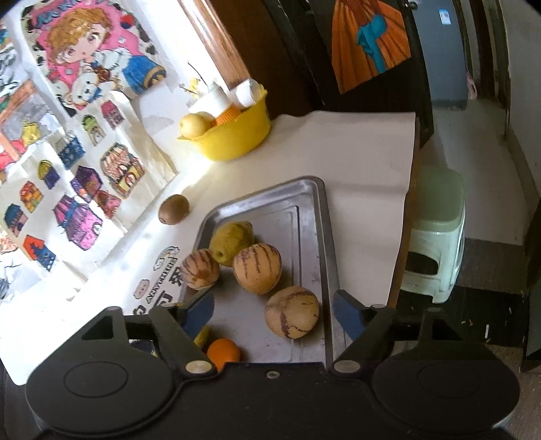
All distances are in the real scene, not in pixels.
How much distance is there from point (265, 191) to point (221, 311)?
0.191m

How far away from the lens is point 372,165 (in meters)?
0.350

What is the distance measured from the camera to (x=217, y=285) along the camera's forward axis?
0.319 m

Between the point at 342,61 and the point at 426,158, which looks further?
the point at 426,158

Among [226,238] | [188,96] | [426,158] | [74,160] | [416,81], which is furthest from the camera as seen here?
[426,158]

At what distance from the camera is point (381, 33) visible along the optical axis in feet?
2.356

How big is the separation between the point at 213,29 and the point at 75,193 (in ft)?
1.498

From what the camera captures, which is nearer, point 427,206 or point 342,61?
point 427,206

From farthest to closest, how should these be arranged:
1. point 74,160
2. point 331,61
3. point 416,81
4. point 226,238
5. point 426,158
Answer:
point 426,158 → point 416,81 → point 331,61 → point 74,160 → point 226,238

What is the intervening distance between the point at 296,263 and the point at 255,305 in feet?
0.222

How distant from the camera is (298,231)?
0.322 meters

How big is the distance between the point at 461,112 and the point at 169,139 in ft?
6.126

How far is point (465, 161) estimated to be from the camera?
1033 mm

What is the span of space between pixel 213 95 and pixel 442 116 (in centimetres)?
165.2

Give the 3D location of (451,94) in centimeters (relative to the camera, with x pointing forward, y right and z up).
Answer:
(125.4, 127.2, 99.1)

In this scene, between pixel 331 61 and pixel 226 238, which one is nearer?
pixel 226 238

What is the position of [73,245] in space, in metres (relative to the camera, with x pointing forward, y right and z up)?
(0.380, -0.387, -0.022)

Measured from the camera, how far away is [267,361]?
0.228m

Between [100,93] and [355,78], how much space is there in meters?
0.819

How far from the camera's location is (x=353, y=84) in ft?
2.548

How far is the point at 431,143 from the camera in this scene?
121.9 cm

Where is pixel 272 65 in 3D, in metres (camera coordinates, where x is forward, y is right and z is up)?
(0.564, 0.000, 0.448)

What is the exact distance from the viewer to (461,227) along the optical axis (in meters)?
0.535
